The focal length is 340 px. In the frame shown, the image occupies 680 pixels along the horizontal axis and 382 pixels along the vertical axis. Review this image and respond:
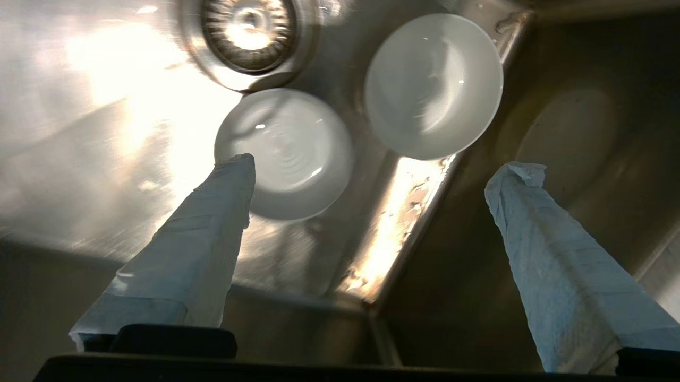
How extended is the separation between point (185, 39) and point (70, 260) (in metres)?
0.250

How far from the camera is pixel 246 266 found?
1.241ft

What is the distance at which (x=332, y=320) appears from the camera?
40.0cm

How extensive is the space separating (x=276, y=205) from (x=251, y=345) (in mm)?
147

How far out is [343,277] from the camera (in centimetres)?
40.0

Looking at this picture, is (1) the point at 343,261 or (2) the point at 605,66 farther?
(1) the point at 343,261

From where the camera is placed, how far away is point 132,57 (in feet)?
0.956

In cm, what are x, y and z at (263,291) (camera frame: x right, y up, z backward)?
(-9.0, -11.3, -38.9)

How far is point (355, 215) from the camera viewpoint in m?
0.375

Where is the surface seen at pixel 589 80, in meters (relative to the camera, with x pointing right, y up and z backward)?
(0.182, 0.083, -0.249)

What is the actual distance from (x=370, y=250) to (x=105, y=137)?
0.288 metres

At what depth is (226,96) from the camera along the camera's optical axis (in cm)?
31.4

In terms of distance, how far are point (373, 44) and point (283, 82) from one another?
90 millimetres

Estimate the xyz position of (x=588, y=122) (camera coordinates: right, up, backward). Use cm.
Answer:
(17.8, 5.0, -24.3)

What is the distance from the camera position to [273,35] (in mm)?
302

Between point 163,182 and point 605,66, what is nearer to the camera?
point 605,66

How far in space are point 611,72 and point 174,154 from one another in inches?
14.31

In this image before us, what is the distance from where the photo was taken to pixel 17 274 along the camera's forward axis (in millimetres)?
317

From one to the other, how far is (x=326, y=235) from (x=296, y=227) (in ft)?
0.111

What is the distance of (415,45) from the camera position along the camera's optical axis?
0.317 metres
